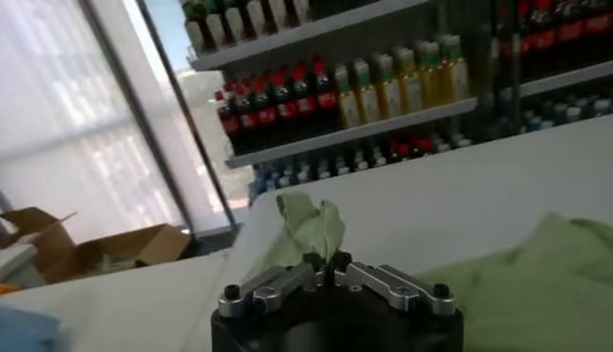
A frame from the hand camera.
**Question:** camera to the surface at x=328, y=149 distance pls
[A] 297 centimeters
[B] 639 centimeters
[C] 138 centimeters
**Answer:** C

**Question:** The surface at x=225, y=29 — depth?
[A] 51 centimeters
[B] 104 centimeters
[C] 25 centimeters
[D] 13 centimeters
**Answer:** B

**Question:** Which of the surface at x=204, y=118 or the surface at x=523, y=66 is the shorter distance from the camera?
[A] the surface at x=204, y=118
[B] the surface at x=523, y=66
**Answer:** B

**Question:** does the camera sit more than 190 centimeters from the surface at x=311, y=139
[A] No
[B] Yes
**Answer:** A

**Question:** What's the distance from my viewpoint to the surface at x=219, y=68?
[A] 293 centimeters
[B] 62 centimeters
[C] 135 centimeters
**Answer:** C

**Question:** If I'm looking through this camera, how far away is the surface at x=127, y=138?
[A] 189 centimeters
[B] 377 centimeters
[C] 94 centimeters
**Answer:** A

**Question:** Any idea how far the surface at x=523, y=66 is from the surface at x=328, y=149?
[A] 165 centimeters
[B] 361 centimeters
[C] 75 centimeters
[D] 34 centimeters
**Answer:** C

